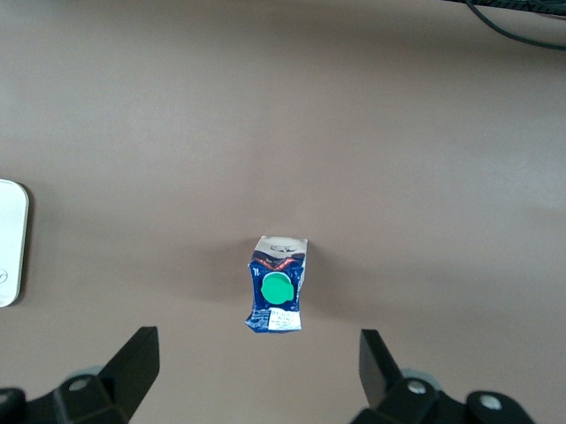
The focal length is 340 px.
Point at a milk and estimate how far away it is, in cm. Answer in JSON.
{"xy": [277, 297], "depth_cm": 37.5}
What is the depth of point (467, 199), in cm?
53.2
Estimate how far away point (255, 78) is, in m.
0.534
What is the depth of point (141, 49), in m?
0.540
